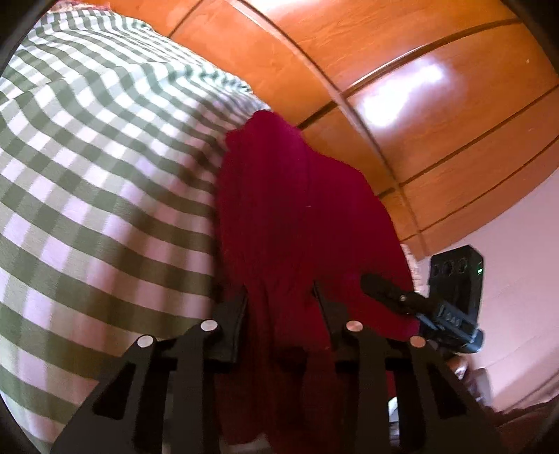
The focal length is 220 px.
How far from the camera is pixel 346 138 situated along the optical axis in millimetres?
532

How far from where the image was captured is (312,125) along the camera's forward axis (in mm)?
499

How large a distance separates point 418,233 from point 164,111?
112.3 cm

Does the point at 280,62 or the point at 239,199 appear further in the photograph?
the point at 280,62

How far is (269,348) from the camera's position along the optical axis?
0.099 meters

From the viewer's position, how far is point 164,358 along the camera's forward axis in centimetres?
6.2

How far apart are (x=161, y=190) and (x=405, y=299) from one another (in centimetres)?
20.5

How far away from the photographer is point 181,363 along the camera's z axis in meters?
0.057

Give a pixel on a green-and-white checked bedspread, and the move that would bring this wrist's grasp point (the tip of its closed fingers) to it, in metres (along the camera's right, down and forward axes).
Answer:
(105, 175), offset (-0.108, -0.072, -0.033)

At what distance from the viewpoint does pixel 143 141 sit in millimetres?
134

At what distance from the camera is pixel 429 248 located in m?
1.065

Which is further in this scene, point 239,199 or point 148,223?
point 239,199

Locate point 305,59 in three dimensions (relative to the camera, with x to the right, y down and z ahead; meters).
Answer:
(0.058, -0.387, 0.357)

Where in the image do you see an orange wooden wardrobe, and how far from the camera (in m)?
(419,105), 0.418 m

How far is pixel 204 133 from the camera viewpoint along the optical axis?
0.193m

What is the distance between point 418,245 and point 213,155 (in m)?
1.195

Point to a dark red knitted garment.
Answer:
(297, 217)

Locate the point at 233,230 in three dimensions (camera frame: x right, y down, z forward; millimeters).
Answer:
(-31, -3, 144)

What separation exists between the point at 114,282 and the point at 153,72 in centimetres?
21.0

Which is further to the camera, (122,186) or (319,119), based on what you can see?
(319,119)
